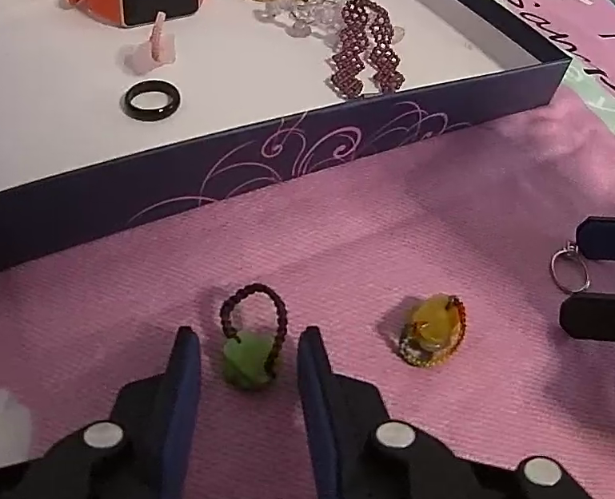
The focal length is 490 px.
I want the one farther from the camera, the surface at <253, 448> or the navy tray at <243, 176>.

Of the surface at <253, 448> and the navy tray at <243, 176>, the more distant from the viewpoint is the navy tray at <243, 176>.

Is the camera more than 5.9 cm away from the surface at <293, 310>?

yep

Please determine whether the surface at <523, 393> is closer to the camera than the surface at <44, 417>.

nope

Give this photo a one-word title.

Jewelry

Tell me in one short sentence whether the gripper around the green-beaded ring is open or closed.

The gripper is open.

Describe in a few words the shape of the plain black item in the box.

A round ring

